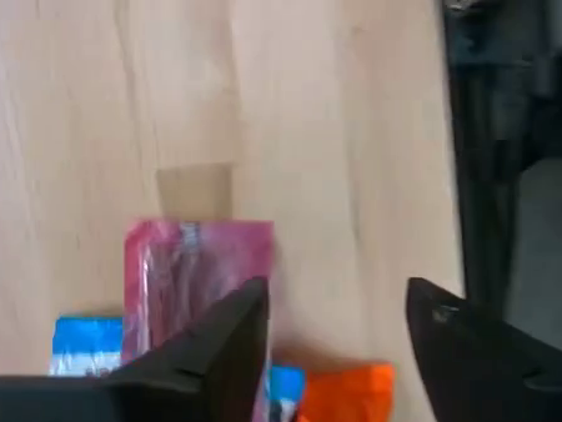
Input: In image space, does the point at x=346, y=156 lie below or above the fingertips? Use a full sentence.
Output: In the image, the point at x=346, y=156 is above the fingertips.
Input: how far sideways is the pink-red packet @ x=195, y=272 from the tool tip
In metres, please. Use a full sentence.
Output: Seen from the wrist camera, the pink-red packet @ x=195, y=272 is offset from the fingertips by 0.056 m to the left.
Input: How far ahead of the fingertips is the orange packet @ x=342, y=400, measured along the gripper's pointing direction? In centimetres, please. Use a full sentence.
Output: Depth-wise, along the approach, the orange packet @ x=342, y=400 lies in front of the fingers by 4.0 cm.
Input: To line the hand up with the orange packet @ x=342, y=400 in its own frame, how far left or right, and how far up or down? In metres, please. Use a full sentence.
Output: It's 0.006 m to the right and 0.072 m down in the gripper's frame.
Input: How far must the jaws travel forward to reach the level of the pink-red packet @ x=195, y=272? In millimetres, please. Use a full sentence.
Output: Moving straight along its axis, the tool tip reaches the level of the pink-red packet @ x=195, y=272 after 56 mm.
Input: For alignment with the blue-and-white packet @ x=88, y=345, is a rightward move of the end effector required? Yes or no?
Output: no
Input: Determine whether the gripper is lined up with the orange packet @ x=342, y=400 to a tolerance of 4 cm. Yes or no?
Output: no
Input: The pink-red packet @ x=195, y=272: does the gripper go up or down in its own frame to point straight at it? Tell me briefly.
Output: Move down.
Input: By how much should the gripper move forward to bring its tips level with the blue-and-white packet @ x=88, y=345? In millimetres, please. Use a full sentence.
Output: Along the tool axis, the blue-and-white packet @ x=88, y=345 sits beyond the tool tip by 36 mm.
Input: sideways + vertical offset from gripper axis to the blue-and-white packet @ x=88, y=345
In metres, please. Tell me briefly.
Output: Shift 0.096 m to the left and 0.042 m down.
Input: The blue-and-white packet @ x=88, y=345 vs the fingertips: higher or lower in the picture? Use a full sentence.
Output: The blue-and-white packet @ x=88, y=345 is lower in the picture.
